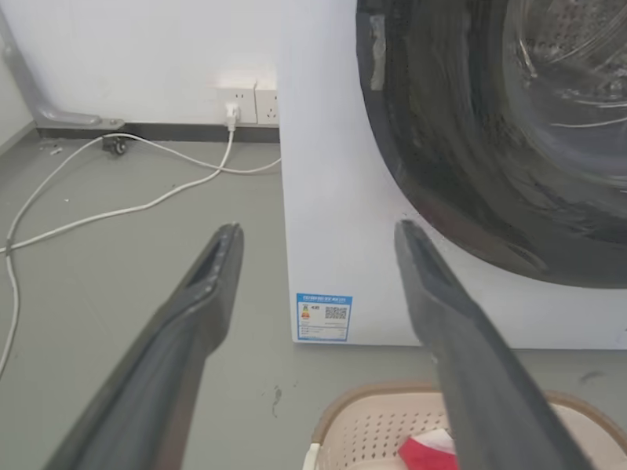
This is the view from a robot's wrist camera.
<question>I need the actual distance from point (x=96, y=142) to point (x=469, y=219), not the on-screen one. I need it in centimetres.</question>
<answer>105.4 cm</answer>
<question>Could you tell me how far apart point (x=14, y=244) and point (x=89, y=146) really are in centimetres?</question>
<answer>37.2 cm</answer>
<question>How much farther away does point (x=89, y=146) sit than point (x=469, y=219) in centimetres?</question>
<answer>71.9 cm</answer>
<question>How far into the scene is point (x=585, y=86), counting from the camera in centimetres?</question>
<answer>30.3 cm</answer>
